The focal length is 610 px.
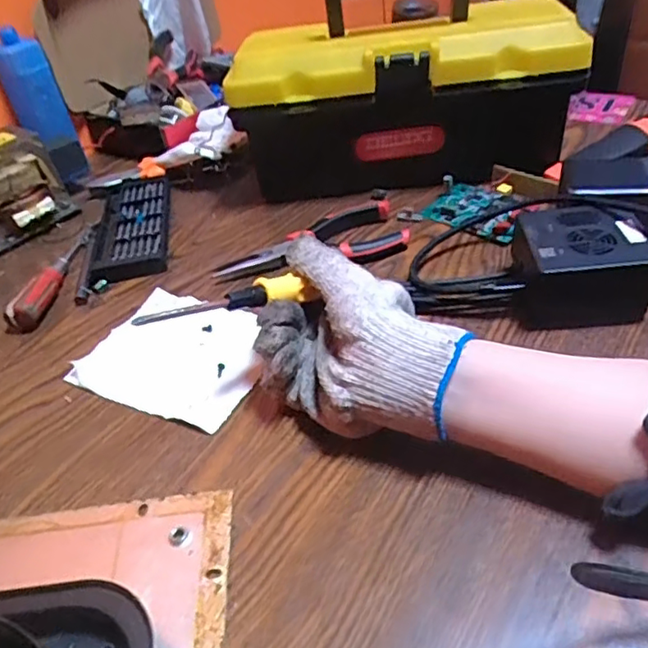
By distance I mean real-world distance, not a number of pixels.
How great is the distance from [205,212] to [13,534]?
335 millimetres

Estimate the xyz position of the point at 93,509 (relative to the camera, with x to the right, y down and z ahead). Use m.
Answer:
(-0.128, 0.103, 0.337)

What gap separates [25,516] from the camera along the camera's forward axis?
0.340m

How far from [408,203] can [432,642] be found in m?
0.372

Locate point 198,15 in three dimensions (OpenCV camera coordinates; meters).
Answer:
(-0.152, -0.372, 0.734)

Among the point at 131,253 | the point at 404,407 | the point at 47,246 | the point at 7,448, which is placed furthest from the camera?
the point at 47,246

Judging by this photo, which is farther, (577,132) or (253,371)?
(577,132)

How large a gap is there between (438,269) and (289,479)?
209 millimetres

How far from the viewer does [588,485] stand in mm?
291

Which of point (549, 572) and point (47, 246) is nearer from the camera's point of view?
point (549, 572)

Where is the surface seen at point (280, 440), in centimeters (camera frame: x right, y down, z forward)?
(-2.6, 7.0, 36.4)

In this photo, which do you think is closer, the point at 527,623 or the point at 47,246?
the point at 527,623

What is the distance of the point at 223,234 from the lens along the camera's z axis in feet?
1.794

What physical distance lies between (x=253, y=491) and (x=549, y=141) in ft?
1.281

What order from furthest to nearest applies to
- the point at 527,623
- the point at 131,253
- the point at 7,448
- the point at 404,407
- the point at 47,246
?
the point at 47,246 → the point at 131,253 → the point at 7,448 → the point at 404,407 → the point at 527,623

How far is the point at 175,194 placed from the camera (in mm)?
605

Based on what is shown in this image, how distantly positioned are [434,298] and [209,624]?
0.826ft

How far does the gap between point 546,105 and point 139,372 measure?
15.11 inches

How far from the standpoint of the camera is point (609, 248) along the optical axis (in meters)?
0.384

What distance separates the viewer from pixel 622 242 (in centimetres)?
38.6

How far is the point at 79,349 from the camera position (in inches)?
17.61

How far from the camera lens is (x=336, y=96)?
1.629 feet

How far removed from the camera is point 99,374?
42.2cm
